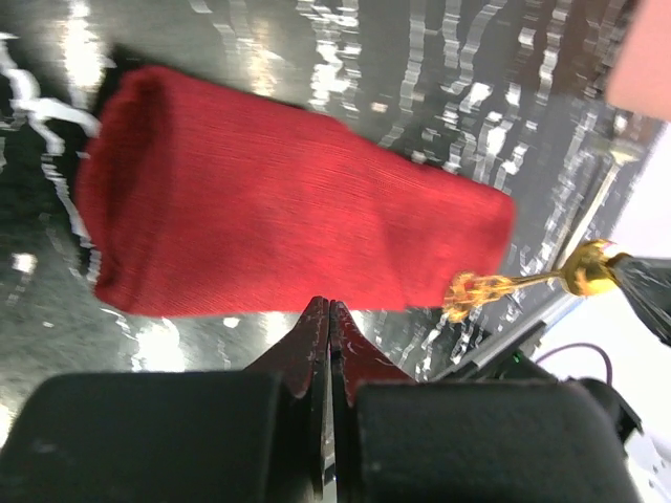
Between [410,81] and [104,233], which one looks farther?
[410,81]

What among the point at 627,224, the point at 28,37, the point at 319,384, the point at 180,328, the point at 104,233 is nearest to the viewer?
the point at 319,384

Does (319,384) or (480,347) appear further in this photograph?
(480,347)

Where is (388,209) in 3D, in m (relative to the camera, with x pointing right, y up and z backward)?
(0.026, 0.024, -0.209)

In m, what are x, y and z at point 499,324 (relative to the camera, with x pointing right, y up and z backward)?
(0.192, -0.082, -0.482)

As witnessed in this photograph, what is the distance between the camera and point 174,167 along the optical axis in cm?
11.6

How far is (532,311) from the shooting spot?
0.552 metres

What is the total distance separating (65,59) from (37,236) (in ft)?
0.179

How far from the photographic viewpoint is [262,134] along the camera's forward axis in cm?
13.6

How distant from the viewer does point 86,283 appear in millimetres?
145

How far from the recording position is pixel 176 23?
12.5 cm

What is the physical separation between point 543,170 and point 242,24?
303 millimetres

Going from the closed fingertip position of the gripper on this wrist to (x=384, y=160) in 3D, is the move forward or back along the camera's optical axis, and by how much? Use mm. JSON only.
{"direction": "forward", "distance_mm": 41}

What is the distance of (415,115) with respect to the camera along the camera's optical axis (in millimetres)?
214

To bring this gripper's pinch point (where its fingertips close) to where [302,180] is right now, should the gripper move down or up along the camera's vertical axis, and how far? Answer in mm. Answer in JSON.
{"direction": "up", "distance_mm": 48}

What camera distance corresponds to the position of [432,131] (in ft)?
0.753

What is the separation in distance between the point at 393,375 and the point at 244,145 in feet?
0.292

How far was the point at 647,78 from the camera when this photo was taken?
0.320m

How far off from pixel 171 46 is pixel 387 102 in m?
0.104

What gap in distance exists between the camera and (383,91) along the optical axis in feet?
0.631

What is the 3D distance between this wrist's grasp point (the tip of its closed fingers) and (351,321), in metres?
0.030

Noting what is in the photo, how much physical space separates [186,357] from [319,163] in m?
0.111

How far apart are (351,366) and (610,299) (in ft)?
2.644

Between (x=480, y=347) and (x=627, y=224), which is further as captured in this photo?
(x=627, y=224)

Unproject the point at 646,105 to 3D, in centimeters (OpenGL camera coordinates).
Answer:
(25.3, 12.3, -33.0)

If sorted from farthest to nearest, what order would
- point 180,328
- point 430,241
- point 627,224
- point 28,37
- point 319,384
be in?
point 627,224, point 430,241, point 180,328, point 28,37, point 319,384

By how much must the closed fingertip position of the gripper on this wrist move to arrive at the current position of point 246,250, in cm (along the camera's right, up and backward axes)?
(-3.2, 2.1, -0.7)
